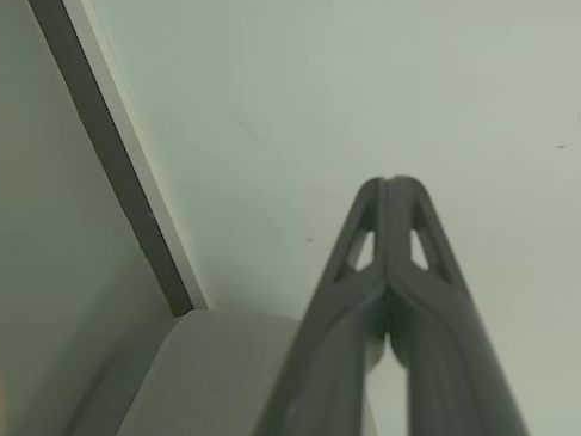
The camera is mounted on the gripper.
In the depth comparison of point (539, 282) and point (377, 78), the closer one is point (377, 78).
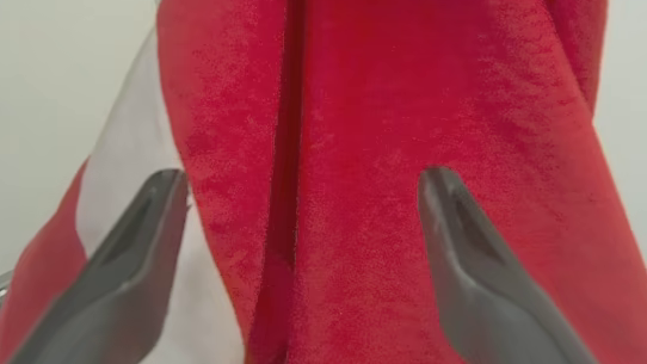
In the depth comparison of point (24, 38) and point (629, 69), the closer one is point (629, 69).
